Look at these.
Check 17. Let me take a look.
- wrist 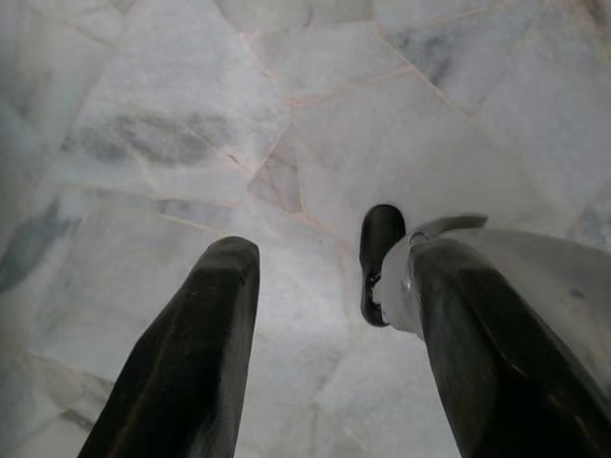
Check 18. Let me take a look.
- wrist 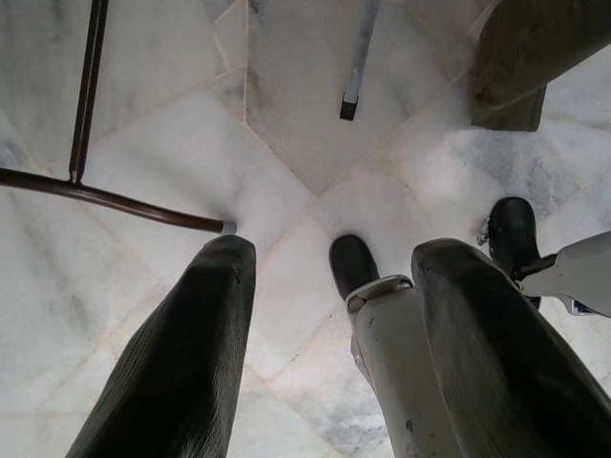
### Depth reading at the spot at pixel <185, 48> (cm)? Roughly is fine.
About 63 cm

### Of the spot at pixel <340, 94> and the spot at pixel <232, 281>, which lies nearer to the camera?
The spot at pixel <232, 281>

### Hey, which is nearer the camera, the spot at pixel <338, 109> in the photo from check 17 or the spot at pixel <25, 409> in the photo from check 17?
The spot at pixel <338, 109> in the photo from check 17

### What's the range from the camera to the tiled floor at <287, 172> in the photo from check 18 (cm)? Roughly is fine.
About 65 cm

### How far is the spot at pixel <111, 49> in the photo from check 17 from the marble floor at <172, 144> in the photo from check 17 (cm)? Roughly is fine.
About 20 cm

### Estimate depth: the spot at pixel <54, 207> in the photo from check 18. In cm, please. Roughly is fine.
About 66 cm

